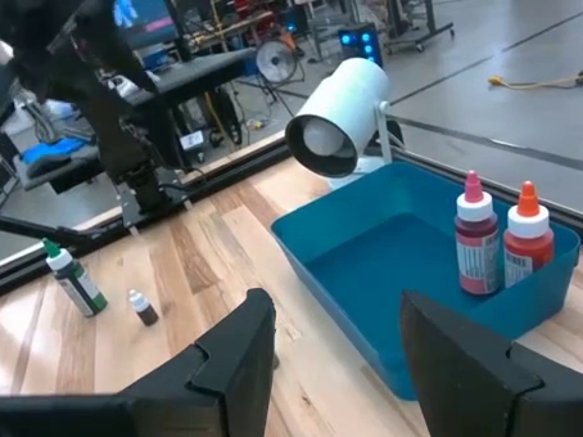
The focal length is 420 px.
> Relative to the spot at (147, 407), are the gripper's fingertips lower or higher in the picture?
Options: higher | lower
higher
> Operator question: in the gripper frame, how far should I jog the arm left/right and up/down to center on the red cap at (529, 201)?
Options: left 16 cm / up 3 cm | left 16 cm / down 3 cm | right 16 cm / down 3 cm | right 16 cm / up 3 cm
right 16 cm / down 3 cm
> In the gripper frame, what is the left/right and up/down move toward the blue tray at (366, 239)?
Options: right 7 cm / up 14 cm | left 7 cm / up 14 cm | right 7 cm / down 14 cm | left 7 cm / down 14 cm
right 7 cm / down 14 cm
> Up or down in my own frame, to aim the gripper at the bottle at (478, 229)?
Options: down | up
down
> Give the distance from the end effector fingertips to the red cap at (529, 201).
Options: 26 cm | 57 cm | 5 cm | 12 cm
26 cm
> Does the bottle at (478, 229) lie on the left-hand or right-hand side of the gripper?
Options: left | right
right
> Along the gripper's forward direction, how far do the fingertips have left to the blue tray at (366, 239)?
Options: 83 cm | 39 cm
39 cm
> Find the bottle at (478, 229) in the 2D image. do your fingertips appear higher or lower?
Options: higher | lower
lower
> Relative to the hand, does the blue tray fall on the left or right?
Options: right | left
right
